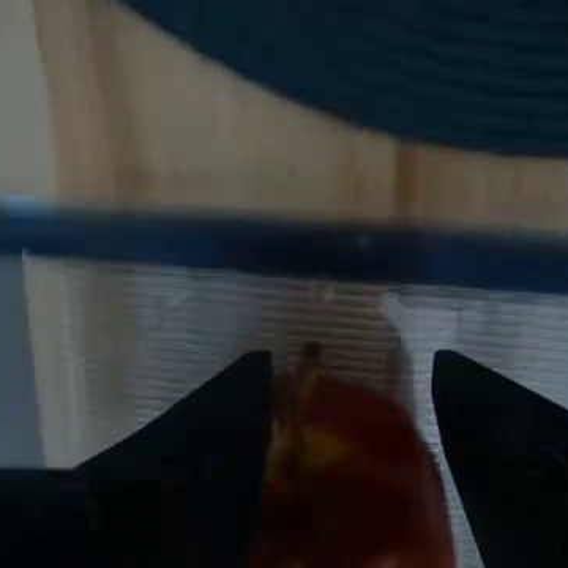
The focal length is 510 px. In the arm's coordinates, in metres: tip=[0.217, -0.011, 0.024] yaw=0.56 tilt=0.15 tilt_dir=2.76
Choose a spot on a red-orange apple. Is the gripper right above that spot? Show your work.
Red-orange apple: pixel (352, 475)
Spot straight below the gripper: (363, 322)
Offset right in the image ≈ -0.002 m
Offset up in the image ≈ -0.024 m
Image right, in the arm's axes = (cos(yaw), sin(yaw)) = (cos(0.56), sin(0.56)) = (0.847, 0.531)
Image up, in the arm's axes = (-sin(yaw), cos(yaw)) = (-0.531, 0.847)
Move = offset right · image right + offset up · image up = -0.002 · (0.847, 0.531) + (-0.024) · (-0.531, 0.847) = (0.011, -0.021) m
Target = tip + move = (0.217, -0.011) + (0.011, -0.021) = (0.228, -0.032) m
Distance to move = √(0.011² + (-0.021)²) = 0.024 m
Lined up (within 0.02 m)? 0.024 ≥ 0.02, so no
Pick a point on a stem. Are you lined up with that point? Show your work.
Stem: pixel (310, 360)
Spot straight below the gripper: (363, 322)
Offset right in the image ≈ -0.015 m
Offset up in the image ≈ -0.012 m
Image right, in the arm's axes = (cos(yaw), sin(yaw)) = (cos(0.56), sin(0.56)) = (0.847, 0.531)
Image up, in the arm's axes = (-sin(yaw), cos(yaw)) = (-0.531, 0.847)
Move = offset right · image right + offset up · image up = -0.015 · (0.847, 0.531) + (-0.012) · (-0.531, 0.847) = (-0.006, -0.018) m
Target = tip + move = (0.217, -0.011) + (-0.006, -0.018) = (0.211, -0.029) m
Distance to move = √((-0.006)² + (-0.018)²) = 0.019 m
Lined up (within 0.02 m)? 0.019 < 0.02, so yes
